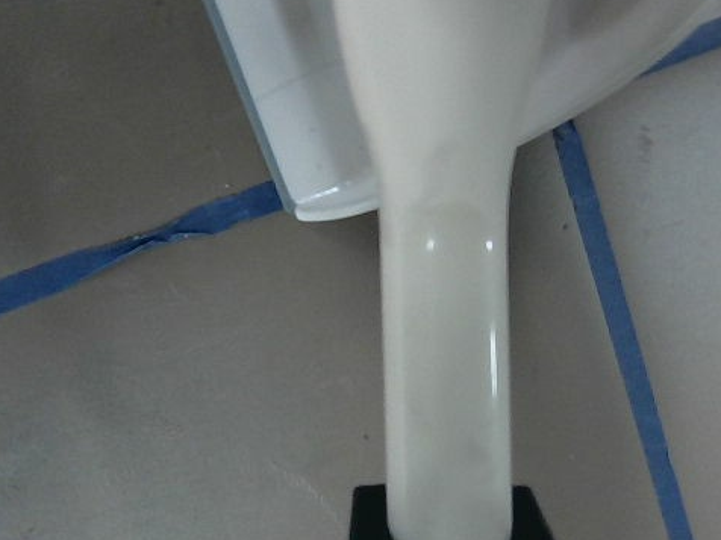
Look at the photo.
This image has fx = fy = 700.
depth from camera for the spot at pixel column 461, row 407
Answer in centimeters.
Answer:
13.3
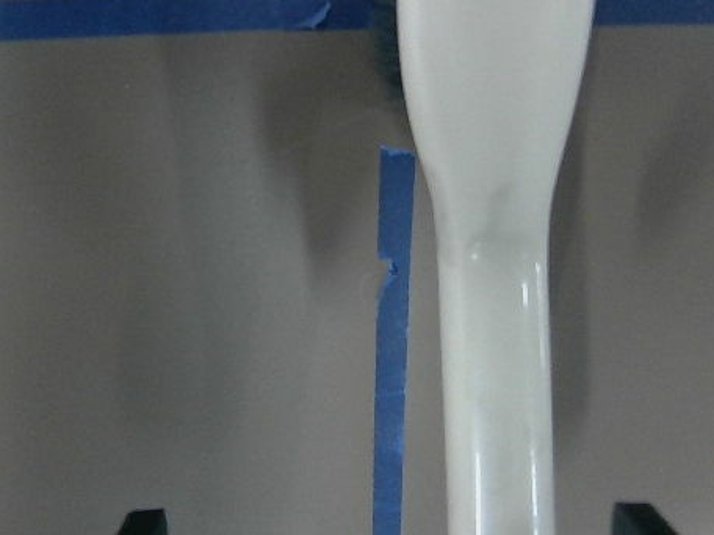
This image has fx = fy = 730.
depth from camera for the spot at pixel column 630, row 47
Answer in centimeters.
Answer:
19.6
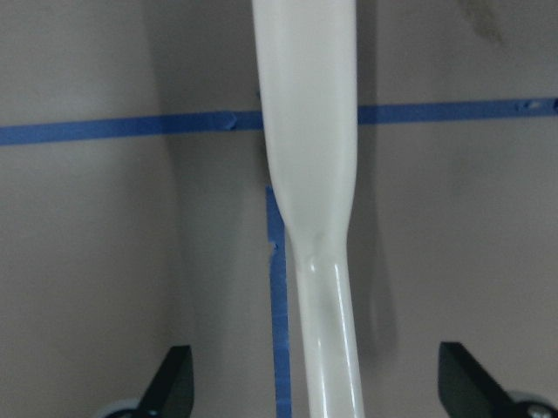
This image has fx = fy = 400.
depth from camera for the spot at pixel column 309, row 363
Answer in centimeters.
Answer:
19.2
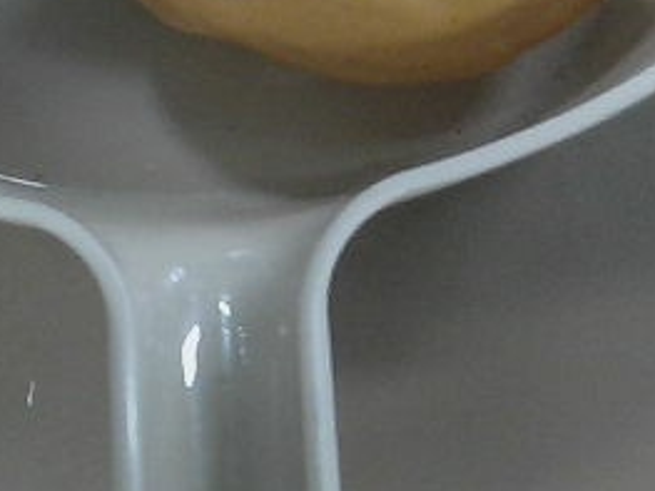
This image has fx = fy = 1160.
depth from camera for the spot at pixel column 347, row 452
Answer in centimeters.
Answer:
22.9
